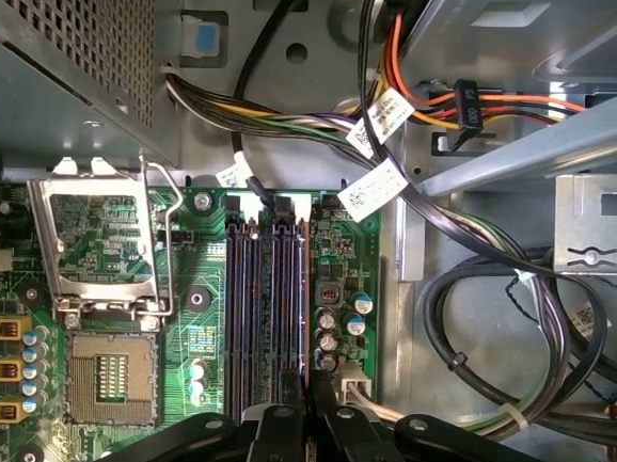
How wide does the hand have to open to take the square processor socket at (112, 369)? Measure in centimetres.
4.0 centimetres
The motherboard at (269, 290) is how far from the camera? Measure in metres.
0.182 metres
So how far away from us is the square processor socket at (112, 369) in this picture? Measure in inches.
7.4 inches
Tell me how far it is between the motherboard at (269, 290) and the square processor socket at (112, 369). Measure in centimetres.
8.0 centimetres
